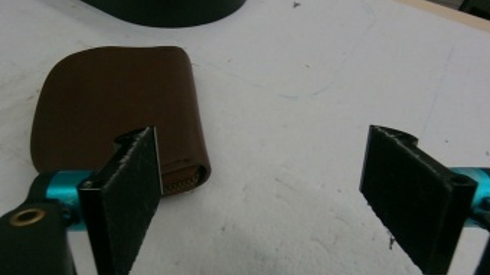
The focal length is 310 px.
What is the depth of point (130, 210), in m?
0.09
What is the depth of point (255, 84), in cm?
22.7
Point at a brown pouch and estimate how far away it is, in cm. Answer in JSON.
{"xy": [118, 89], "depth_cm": 17.5}
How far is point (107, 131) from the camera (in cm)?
15.7
